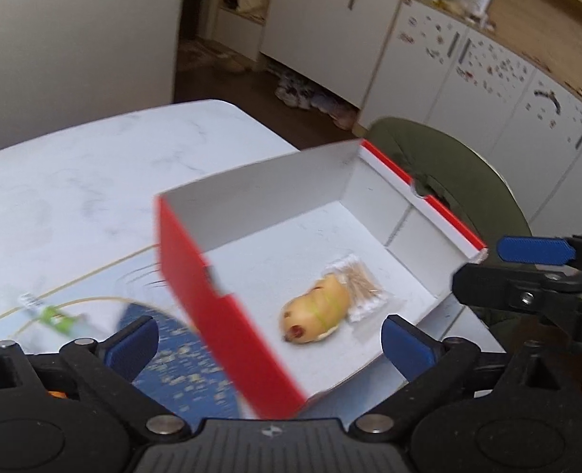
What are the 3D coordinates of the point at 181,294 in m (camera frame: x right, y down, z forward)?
(-0.101, 0.054, 0.319)

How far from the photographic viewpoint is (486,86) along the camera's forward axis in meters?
1.497

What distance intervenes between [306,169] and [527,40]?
1.938 meters

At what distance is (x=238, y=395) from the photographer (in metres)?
0.294

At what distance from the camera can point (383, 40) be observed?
1.771 m

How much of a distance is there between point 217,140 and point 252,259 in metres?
0.241

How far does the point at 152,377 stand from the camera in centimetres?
28.4

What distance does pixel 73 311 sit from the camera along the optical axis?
300mm

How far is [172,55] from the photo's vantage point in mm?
1209

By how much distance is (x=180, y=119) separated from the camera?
56.3 cm

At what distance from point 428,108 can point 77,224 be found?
1869mm

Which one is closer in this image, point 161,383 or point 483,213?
point 161,383

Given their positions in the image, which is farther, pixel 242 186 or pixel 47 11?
pixel 47 11

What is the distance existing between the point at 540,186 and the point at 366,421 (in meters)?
1.939

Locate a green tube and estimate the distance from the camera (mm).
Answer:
(55, 315), 273 mm

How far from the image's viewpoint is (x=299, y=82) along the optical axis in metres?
2.386

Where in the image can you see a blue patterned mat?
(179, 360)

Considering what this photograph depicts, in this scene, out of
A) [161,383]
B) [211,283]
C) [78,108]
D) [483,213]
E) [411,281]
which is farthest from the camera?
[78,108]

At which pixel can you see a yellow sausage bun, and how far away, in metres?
(314, 313), 0.323 metres

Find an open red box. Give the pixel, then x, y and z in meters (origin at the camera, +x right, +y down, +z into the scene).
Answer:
(199, 298), at (-0.075, 0.051, 0.284)

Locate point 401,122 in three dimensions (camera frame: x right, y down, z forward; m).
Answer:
(0.243, -0.247, 0.728)

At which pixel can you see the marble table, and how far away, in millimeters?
(35, 203), 370 millimeters
